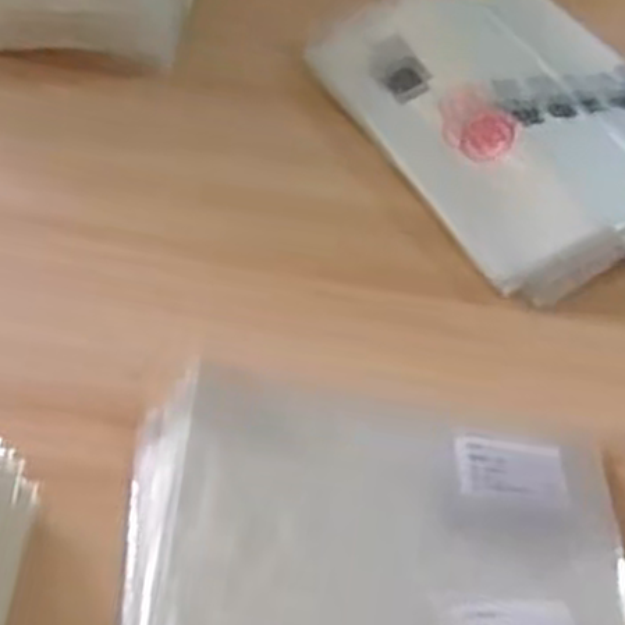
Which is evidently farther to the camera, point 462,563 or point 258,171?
point 258,171

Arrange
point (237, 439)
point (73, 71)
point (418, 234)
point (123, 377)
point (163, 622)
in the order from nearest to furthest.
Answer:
point (163, 622) < point (237, 439) < point (123, 377) < point (418, 234) < point (73, 71)

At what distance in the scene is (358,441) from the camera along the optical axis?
63.9 centimetres

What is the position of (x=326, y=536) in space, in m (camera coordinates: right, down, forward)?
(0.006, 0.116, 0.603)

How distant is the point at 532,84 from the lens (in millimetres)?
867

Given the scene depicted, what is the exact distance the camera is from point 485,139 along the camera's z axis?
2.703 ft

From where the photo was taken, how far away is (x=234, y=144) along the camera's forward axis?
33.44 inches

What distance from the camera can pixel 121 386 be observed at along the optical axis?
0.706m

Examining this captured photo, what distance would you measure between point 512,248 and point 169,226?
24.2 centimetres

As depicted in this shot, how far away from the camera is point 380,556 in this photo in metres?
0.603

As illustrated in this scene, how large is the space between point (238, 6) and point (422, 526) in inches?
24.08

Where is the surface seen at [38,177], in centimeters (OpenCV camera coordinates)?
(-20.6, -10.1, 81.2)

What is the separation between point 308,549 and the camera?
597mm

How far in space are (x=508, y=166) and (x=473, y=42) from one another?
0.157m

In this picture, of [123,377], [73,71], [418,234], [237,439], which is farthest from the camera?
[73,71]

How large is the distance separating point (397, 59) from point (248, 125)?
0.137m

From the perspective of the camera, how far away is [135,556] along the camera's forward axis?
1.956 ft

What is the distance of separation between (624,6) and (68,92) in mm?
531

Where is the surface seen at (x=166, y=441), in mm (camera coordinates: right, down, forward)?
(-84, 73, 636)

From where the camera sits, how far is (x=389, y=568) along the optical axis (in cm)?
59.9

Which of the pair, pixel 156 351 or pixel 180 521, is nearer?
pixel 180 521

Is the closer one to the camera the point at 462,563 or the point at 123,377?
the point at 462,563

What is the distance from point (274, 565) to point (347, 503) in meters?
0.054
